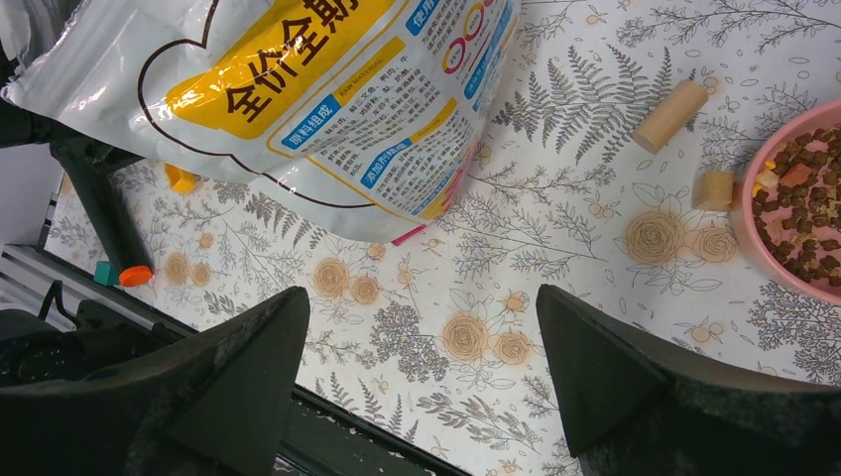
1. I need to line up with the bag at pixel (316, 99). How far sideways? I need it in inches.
1.9 to the left
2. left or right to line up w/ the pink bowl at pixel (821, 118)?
right
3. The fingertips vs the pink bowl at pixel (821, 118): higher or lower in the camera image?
lower
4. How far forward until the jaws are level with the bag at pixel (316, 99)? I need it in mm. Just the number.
89
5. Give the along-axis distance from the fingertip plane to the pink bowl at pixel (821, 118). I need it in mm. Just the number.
142
